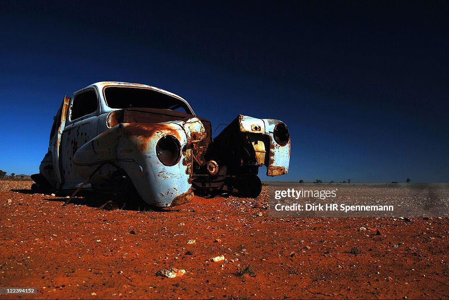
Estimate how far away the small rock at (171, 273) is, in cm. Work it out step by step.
Endpoints: (156, 275), (185, 271)
Real span: about 22.7 cm
Apparent span = sqrt((185 - 156)^2 + (275 - 271)^2) = 29 px
Focal length: about 280 px
Distance from the camera = focal length * real span / apparent span = 280 * 22.7 / 29 = 219.2 cm
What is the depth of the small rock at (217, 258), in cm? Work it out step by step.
Endpoints: (210, 260), (224, 257)
Real span: about 13.1 cm
Apparent span = sqrt((224 - 210)^2 + (260 - 257)^2) = 14 px
Distance from the camera = focal length * real span / apparent span = 280 * 13.1 / 14 = 262.0 cm
